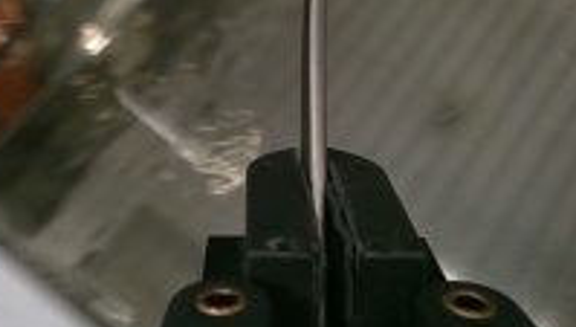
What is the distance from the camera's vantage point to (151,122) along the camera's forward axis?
241 mm

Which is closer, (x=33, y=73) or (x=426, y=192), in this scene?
(x=426, y=192)

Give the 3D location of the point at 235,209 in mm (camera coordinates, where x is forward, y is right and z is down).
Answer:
(224, -19, 16)

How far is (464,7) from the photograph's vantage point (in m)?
0.253

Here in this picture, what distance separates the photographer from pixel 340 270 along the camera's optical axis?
80mm

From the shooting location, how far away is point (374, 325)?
0.075m

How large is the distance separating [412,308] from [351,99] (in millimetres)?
171

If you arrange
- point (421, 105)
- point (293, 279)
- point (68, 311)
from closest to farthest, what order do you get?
1. point (293, 279)
2. point (68, 311)
3. point (421, 105)

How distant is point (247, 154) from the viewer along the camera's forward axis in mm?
232

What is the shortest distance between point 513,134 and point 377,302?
0.557ft

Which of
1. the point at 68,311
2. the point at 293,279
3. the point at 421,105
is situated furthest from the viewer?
the point at 421,105

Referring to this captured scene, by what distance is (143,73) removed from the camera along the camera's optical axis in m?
0.251

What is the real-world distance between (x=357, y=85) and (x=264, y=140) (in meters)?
0.041

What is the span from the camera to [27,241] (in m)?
0.225

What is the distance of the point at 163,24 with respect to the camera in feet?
0.854

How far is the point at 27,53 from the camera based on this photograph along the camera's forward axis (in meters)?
0.257

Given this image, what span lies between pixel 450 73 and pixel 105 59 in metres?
0.137

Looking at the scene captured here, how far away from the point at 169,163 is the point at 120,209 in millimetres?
25

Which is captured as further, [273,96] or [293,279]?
[273,96]

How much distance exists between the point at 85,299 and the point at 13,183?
5.5 centimetres

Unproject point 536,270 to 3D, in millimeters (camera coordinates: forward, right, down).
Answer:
(207, 79, 34)

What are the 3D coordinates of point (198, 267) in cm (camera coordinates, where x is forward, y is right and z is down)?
(21.6, -3.1, 3.6)
